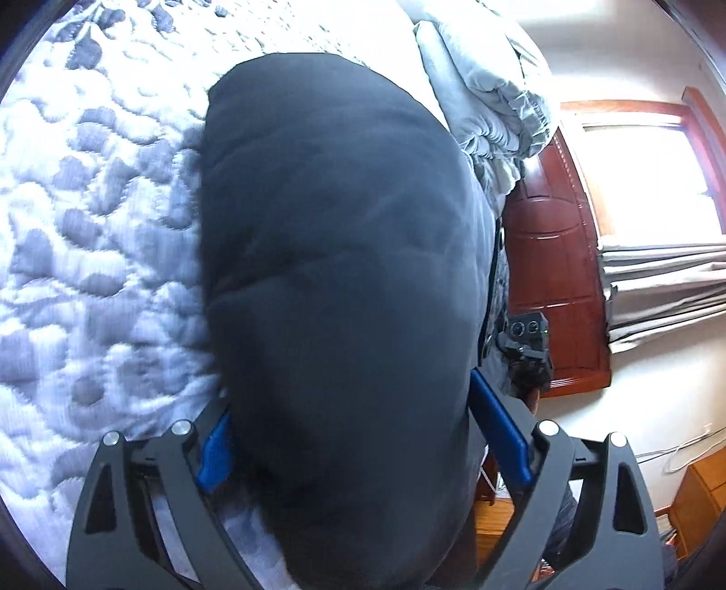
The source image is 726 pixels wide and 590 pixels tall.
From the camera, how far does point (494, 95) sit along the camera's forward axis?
26.31 inches

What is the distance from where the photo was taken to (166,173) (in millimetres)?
93

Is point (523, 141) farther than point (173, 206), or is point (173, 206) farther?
point (523, 141)

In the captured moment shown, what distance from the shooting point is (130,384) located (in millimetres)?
70

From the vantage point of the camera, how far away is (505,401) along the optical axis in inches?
3.47

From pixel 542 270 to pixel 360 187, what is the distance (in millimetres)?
1438

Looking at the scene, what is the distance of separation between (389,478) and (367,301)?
0.196ft

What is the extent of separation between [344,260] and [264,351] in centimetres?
3.7

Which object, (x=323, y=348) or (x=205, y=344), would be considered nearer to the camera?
(x=323, y=348)

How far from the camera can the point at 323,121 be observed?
82 mm

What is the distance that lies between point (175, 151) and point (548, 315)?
1.505 meters

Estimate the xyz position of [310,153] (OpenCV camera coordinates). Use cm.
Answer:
(-1.7, -4.8, 8.1)

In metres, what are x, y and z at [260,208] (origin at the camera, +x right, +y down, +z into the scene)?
(-0.033, -0.030, 0.084)

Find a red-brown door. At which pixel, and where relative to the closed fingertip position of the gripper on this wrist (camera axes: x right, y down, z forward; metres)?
(553, 282), offset (0.967, -0.120, 1.040)

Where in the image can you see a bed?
(100, 236)

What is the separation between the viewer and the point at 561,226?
45.49 inches

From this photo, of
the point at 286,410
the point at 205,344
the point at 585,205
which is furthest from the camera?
the point at 585,205

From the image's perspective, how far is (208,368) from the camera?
0.330ft

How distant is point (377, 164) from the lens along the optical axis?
3.34 inches
